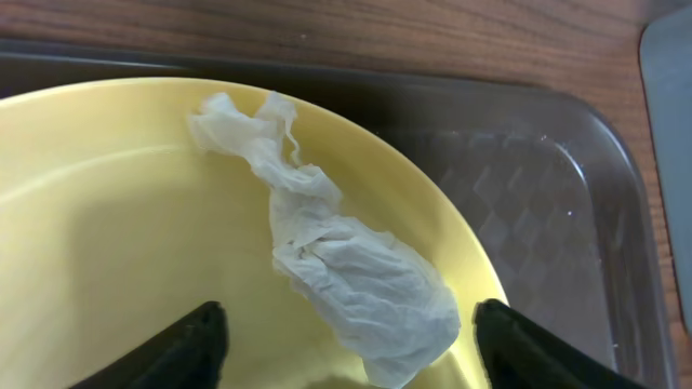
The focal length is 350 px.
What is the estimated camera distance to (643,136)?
0.599 feet

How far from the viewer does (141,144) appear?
0.302 ft

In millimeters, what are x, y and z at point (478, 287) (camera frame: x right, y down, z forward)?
(42, 30, 113)

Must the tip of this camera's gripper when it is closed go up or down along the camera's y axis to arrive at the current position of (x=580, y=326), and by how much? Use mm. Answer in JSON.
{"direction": "down", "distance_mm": 23}

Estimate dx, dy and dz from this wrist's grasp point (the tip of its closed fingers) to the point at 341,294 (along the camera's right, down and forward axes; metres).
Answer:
(-0.001, -0.007, 0.001)

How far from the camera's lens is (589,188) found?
162 millimetres

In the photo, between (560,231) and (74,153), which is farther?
(560,231)

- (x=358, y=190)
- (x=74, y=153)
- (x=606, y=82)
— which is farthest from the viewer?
(x=606, y=82)

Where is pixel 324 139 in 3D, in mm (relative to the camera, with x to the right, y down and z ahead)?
(-7, -16, 103)

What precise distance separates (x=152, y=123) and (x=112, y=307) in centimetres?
5.0

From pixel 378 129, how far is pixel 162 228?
7.8 cm

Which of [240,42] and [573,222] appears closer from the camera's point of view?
[240,42]

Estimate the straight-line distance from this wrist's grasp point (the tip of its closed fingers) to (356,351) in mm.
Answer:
16

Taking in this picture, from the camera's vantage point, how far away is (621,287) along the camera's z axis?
0.159 metres

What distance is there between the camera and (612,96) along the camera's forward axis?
0.178 meters

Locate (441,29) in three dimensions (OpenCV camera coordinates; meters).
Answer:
(0.039, -0.070, 0.148)

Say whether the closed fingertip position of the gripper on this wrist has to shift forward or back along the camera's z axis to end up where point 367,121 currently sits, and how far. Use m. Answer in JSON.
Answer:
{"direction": "forward", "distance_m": 0.033}

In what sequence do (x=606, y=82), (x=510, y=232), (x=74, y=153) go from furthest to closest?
(x=606, y=82)
(x=510, y=232)
(x=74, y=153)

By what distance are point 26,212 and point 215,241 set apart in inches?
1.76

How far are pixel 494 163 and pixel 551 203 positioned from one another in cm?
3.4

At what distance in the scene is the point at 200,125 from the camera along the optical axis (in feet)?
0.307

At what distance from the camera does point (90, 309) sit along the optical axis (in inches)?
3.60

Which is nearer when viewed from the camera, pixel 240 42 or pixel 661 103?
pixel 240 42

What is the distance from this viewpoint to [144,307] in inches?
3.78

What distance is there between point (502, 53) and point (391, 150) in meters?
0.092

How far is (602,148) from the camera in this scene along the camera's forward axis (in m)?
0.158
